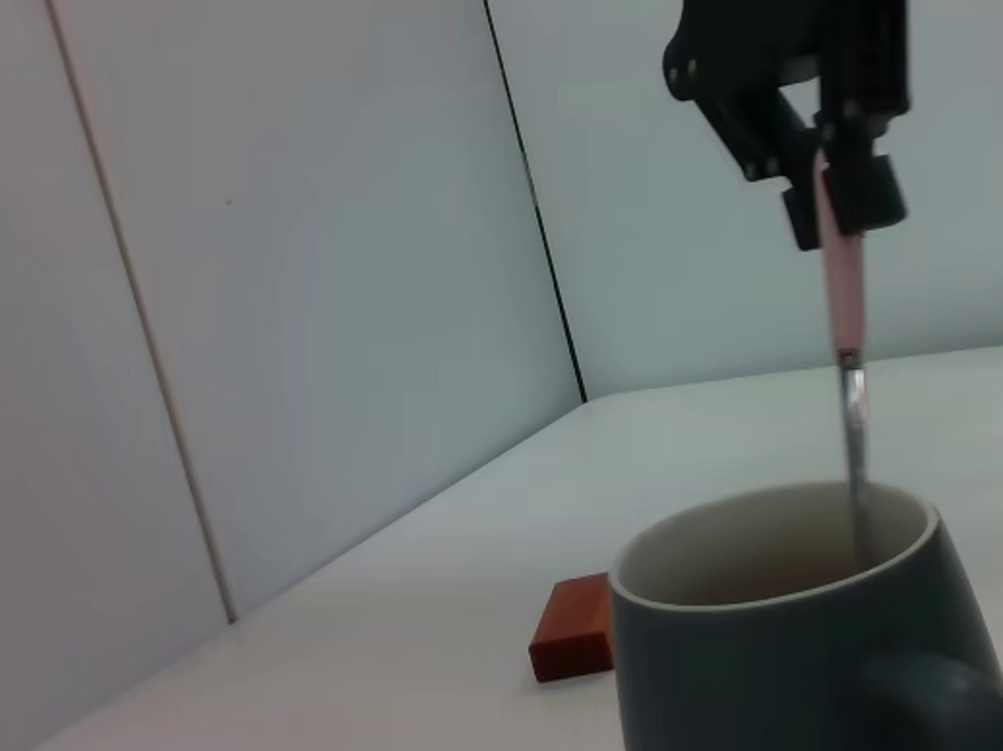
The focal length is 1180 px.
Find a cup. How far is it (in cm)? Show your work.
Location: (775, 670)
Endpoints: (612, 623), (984, 623)
Span in the image = 984 - 612 = 372 px
True span ≈ 8.2 cm
Depth = focal length × true span / span in the image = 1180 × 8.2 / 372 = 26.0 cm
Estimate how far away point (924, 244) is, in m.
0.81
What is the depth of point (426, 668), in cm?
48.8
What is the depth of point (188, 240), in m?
0.62
